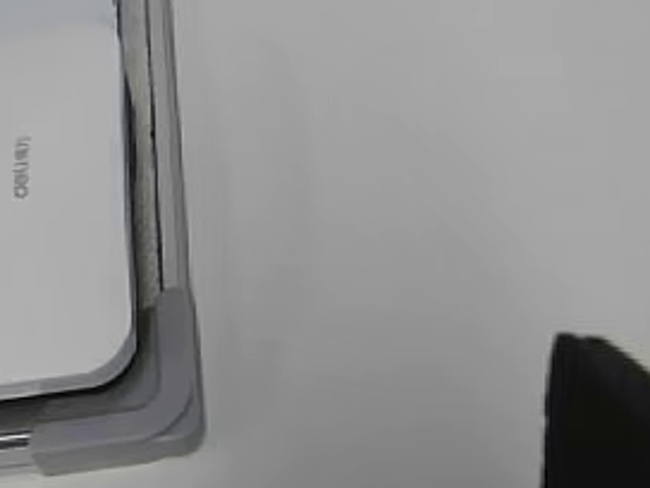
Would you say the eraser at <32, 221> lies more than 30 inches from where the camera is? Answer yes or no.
No
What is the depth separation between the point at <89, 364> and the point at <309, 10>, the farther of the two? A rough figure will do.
4 inches
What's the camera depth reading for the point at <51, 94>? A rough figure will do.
15 inches
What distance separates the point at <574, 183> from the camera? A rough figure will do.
16 inches
